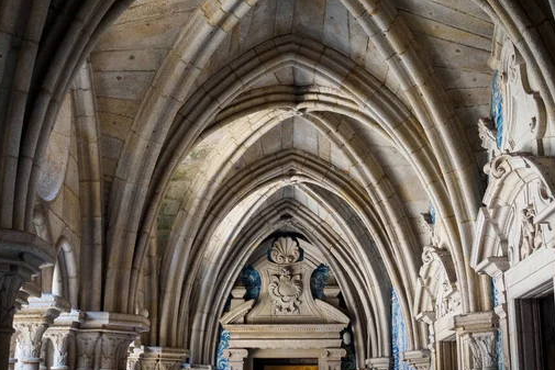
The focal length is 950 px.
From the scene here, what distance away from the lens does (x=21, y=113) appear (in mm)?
5565

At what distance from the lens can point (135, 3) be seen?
311 inches

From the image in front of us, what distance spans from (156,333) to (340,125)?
141 inches

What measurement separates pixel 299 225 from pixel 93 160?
24.8 feet

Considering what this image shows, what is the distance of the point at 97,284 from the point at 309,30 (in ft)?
10.5

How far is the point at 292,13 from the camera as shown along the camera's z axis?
29.9ft

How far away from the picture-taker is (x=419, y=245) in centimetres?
1106

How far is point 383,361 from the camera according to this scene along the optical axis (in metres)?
14.2

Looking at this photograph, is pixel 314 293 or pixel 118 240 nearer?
pixel 118 240

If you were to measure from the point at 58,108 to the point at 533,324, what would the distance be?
3757 mm

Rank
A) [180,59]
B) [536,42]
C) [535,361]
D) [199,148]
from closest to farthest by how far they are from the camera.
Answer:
[536,42], [535,361], [180,59], [199,148]

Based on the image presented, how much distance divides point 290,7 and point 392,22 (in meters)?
1.25

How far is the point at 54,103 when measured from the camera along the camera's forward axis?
5.92 metres

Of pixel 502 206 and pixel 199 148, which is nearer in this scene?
pixel 502 206

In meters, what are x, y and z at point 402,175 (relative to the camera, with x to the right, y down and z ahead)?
(1.48, -0.12, 11.24)

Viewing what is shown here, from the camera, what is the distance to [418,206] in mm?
11118

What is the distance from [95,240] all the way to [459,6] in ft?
12.4

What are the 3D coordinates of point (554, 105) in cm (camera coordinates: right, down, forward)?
(164, -47, 561)

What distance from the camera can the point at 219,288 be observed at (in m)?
15.5

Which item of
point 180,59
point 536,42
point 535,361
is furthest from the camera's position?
point 180,59

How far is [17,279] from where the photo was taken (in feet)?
18.2

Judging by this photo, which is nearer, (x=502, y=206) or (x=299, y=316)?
(x=502, y=206)

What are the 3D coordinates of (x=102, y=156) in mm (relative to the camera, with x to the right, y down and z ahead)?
(-1580, -258, 8642)
